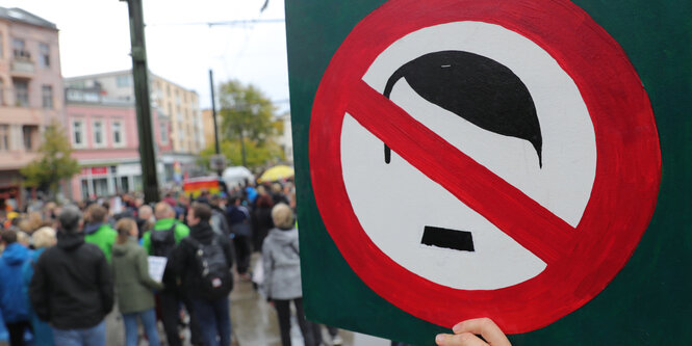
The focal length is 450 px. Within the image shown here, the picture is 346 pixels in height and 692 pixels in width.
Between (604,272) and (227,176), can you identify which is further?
(227,176)

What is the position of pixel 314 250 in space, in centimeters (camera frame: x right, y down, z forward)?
(-7, 17, 100)

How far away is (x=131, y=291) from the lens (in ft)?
15.7

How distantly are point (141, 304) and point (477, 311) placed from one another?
486 cm

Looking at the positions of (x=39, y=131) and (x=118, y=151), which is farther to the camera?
(x=118, y=151)

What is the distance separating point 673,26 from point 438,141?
1.25ft

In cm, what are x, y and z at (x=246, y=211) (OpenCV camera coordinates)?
(-195, 75, 877)

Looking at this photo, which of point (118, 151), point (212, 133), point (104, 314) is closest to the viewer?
point (104, 314)

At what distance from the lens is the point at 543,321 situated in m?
0.74

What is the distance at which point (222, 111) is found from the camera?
142 ft

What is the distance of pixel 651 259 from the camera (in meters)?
0.65

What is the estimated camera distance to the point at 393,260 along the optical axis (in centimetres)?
89

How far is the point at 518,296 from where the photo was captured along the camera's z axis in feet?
2.49

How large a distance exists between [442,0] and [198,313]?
456cm

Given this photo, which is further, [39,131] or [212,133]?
[212,133]

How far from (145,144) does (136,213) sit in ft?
12.3

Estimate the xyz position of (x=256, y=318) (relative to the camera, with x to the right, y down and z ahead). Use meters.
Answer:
(-1.31, 2.13, 6.57)

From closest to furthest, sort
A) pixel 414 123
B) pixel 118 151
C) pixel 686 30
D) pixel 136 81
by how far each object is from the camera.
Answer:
pixel 686 30
pixel 414 123
pixel 136 81
pixel 118 151

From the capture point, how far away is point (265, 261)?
4840 millimetres

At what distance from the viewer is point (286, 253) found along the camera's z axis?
15.6 feet

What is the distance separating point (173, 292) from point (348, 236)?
15.5ft

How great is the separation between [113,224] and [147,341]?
330 cm

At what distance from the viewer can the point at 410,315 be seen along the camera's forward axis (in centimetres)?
88
